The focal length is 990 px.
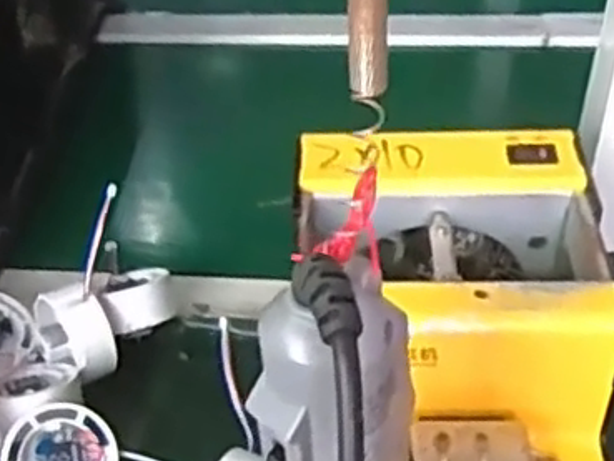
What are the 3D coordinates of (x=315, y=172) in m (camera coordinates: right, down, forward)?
(0.003, -0.025, 0.438)

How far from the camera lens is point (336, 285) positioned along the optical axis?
210 mm

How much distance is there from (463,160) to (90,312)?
0.207m

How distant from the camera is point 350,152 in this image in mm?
446

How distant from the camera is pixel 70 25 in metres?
0.790

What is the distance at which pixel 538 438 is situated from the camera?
395 mm

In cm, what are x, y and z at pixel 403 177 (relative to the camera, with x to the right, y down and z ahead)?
(4.1, -2.3, 43.5)

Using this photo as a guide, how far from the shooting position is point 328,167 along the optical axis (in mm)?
440

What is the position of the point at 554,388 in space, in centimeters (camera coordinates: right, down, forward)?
(9.3, 6.1, 38.3)

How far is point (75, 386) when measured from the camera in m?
0.498

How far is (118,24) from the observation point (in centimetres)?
87.1

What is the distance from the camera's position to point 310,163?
1.441 feet

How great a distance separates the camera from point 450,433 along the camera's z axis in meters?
0.378
